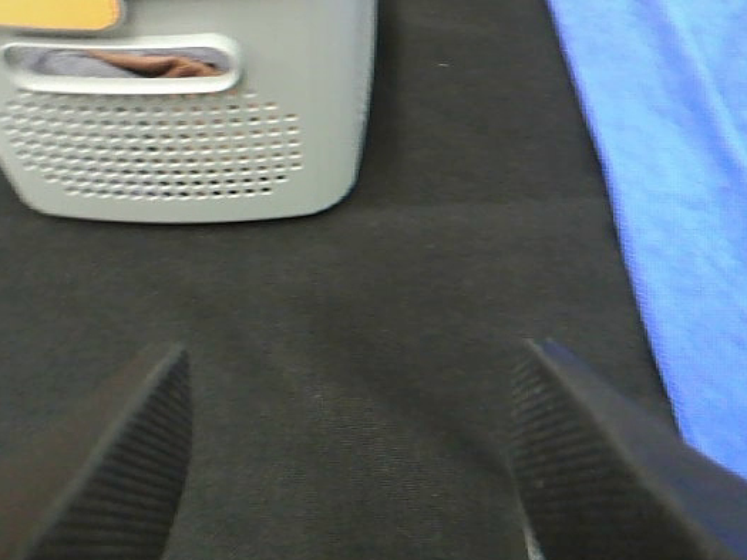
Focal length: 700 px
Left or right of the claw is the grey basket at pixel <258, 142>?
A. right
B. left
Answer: B.
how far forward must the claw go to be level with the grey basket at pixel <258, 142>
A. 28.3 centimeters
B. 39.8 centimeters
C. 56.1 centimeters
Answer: A.
